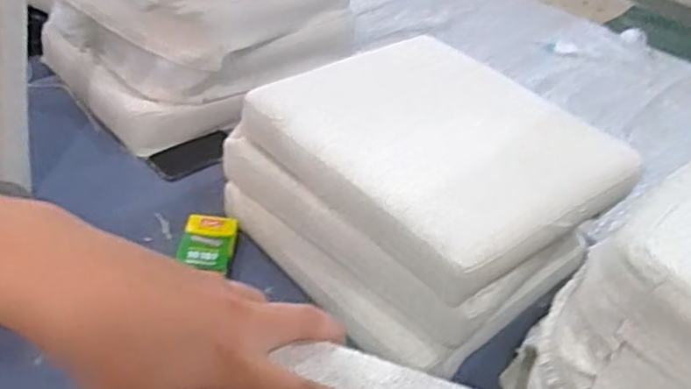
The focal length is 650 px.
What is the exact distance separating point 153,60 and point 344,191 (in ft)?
1.802

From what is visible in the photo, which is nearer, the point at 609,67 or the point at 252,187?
the point at 252,187

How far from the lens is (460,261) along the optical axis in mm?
755

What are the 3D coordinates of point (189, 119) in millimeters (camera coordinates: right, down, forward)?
(-295, -142, 1237)

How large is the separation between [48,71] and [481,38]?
144.0 cm

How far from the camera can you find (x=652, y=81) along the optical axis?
213.0cm

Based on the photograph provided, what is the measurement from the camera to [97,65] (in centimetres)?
132.9

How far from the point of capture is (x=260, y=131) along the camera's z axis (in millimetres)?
942

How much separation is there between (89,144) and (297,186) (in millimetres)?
558

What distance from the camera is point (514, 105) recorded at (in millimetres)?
1018

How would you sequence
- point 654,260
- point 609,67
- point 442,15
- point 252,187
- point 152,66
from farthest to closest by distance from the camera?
1. point 442,15
2. point 609,67
3. point 152,66
4. point 252,187
5. point 654,260

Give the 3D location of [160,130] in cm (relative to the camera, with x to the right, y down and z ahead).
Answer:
(-34.8, -12.0, 122.8)

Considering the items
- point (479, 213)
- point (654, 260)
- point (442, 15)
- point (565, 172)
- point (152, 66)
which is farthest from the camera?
point (442, 15)

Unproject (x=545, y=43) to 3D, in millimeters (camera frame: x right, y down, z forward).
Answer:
(687, -519, 2235)

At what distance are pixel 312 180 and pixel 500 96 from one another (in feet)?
1.104

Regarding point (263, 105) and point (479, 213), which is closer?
point (479, 213)

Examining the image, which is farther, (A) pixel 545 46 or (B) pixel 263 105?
(A) pixel 545 46

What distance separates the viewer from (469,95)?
3.219 feet

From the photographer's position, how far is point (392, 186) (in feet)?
2.703

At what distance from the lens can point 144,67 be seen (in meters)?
1.226

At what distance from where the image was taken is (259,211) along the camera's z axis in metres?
1.016

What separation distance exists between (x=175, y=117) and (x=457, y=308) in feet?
2.254

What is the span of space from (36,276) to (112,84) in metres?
1.077
